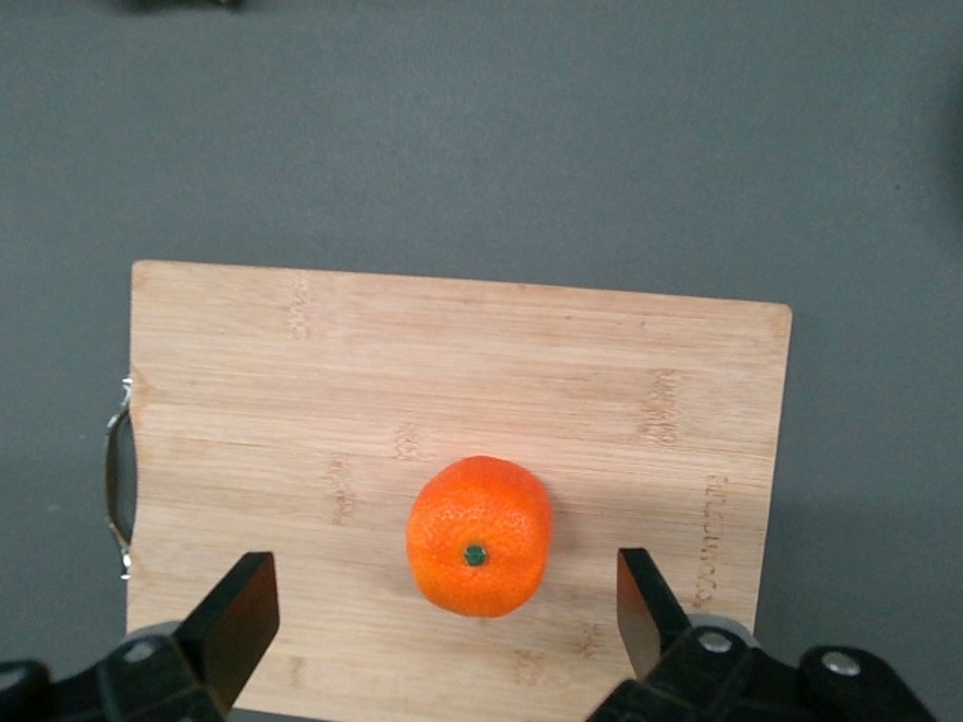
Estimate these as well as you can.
| width (the orange at (479,522)) | 0.061 metres |
